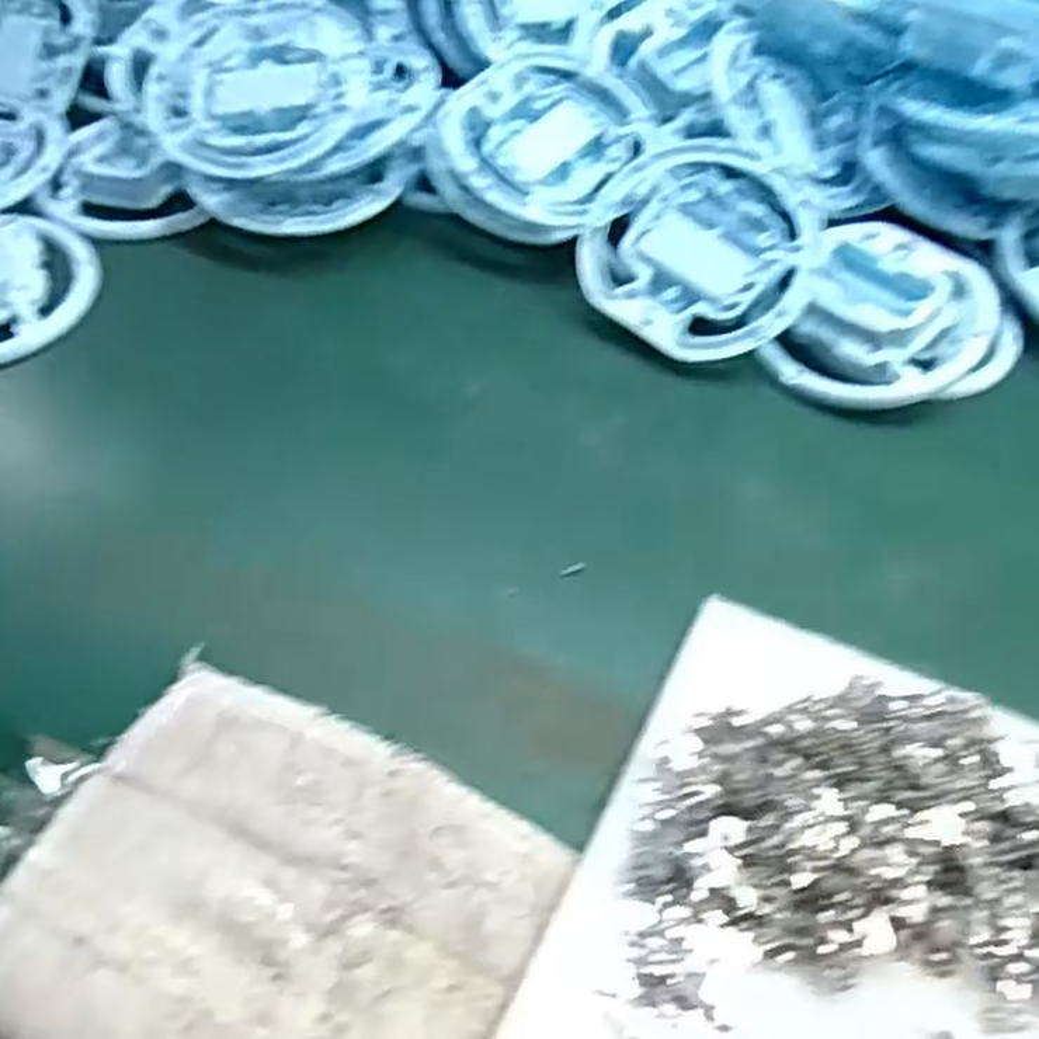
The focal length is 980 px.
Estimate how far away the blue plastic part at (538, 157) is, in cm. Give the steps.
Edge pixels: (591, 64), (468, 221)
Real size ≈ 9.7 cm
Size in pixels = √((591 - 468)² + (221 - 64)²) = 199 px
Depth = focal length · real size / size in pixels = 980 · 9.7 / 199 = 47.8 cm
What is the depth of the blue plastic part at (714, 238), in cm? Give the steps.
Edge pixels: (605, 185), (798, 315)
Real size ≈ 10.5 cm
Size in pixels = √((798 - 605)² + (315 - 185)²) = 233 px
Depth = focal length · real size / size in pixels = 980 · 10.5 / 233 = 44.2 cm
